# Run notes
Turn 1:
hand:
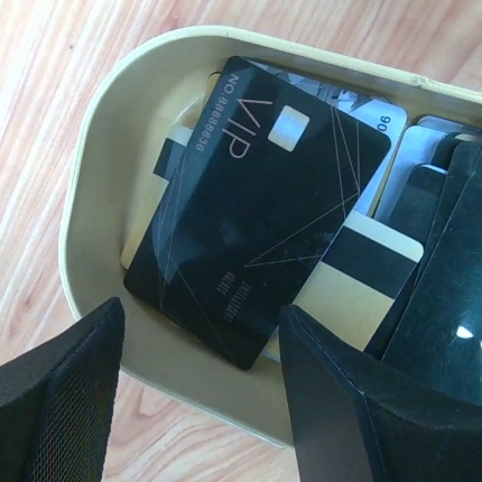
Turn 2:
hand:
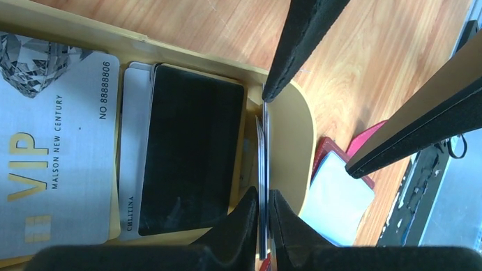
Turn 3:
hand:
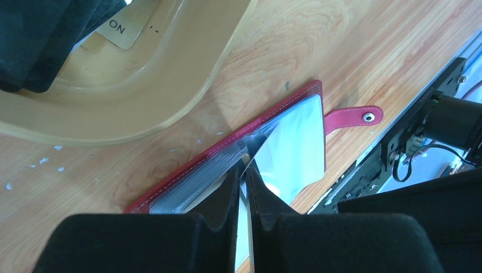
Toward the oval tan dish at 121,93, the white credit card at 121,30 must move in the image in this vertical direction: down.
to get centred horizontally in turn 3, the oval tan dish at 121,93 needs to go right.
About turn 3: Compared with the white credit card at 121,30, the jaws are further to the right in the image.
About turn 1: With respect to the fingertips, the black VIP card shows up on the right side of the frame.
